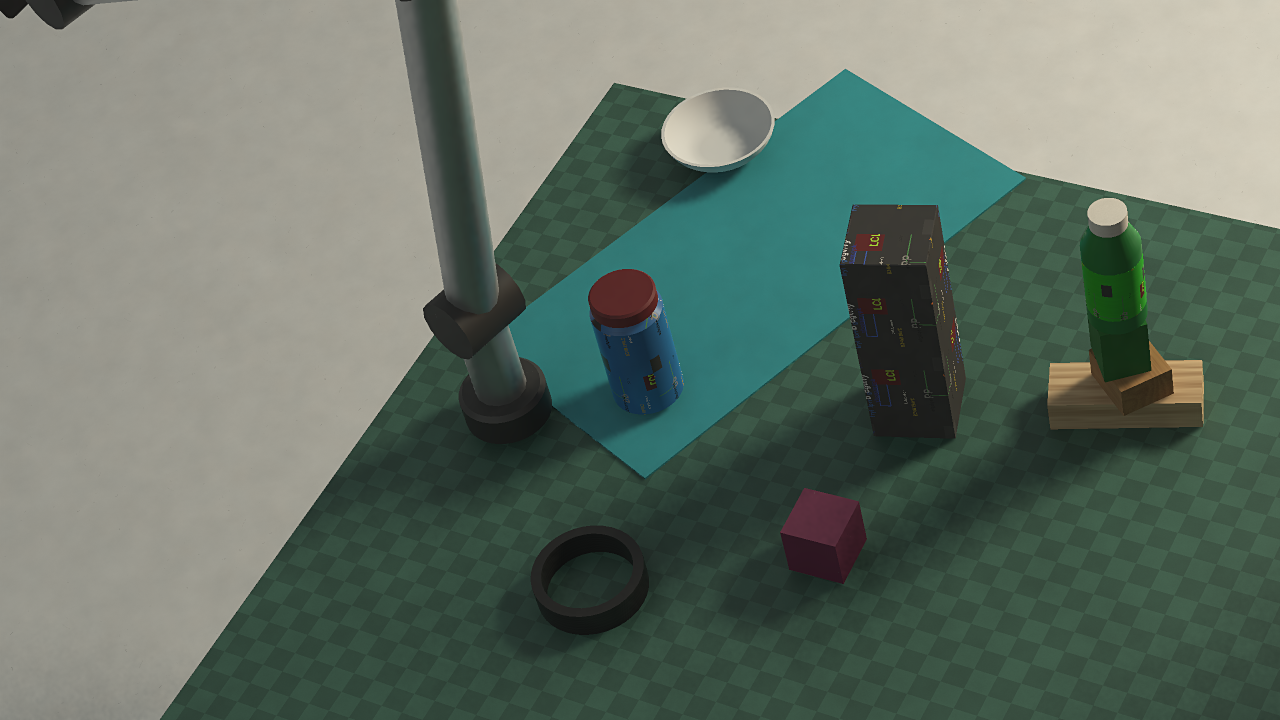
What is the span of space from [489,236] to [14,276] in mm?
1526

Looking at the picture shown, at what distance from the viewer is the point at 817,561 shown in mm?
2278

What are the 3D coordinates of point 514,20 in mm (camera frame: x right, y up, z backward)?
(-167, 451, -3816)

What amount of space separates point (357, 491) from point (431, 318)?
17.9 centimetres

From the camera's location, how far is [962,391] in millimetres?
2391

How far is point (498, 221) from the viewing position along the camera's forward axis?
355.9 centimetres

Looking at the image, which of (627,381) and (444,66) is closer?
(444,66)

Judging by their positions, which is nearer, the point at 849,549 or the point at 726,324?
the point at 849,549

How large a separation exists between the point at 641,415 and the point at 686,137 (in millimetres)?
333

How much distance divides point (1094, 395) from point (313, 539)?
0.662 metres

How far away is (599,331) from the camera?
2376mm

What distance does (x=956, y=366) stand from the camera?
2359 mm

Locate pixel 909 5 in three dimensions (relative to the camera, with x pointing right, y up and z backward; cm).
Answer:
(34.6, 45.5, -368.5)

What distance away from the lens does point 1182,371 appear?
2.328m

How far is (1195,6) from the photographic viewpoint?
3.580 m

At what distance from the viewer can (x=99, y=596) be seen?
3.265 meters
